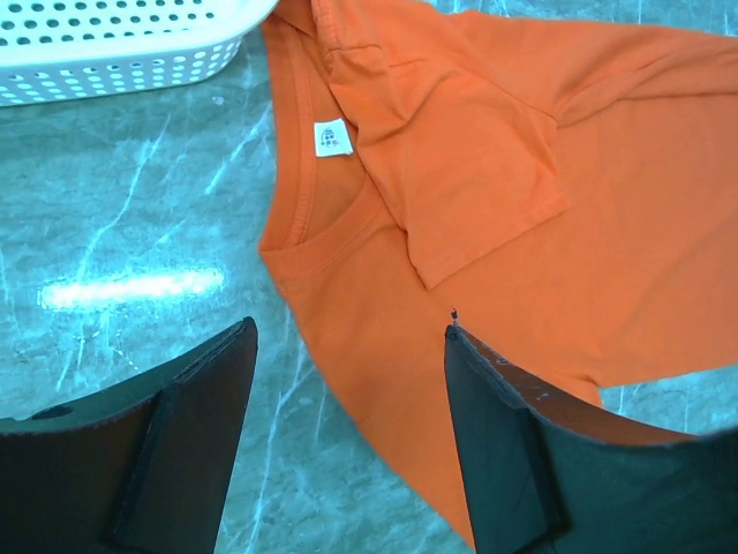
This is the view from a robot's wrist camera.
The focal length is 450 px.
> If the gripper stays where it is, which is closer to its fingertips, the white basket at (65, 49) or the t-shirt at (528, 176)?
the white basket
> Relative to the white neck label at (331, 133), is the gripper on the right or the left in this photo?
right
> which direction in depth does the white neck label at (331, 133) travel to get to the white basket at (65, 49): farther from the camera or closer to it?
closer
